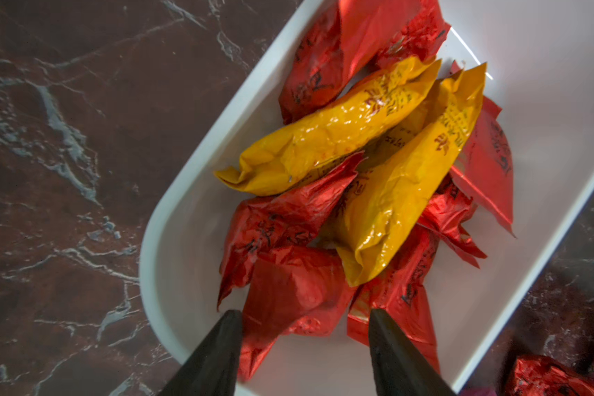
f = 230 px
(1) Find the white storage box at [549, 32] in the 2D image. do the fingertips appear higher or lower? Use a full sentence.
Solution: The fingertips are lower in the 2D image.
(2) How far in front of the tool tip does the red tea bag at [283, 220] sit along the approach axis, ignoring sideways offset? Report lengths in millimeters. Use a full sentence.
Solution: Along the gripper's pointing direction, the red tea bag at [283, 220] lies ahead of the fingertips by 28mm.
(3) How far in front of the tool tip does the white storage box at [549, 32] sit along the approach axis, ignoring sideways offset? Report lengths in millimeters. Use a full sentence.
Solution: Along the gripper's pointing direction, the white storage box at [549, 32] lies ahead of the fingertips by 96mm.
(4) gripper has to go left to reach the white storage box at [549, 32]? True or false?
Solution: false
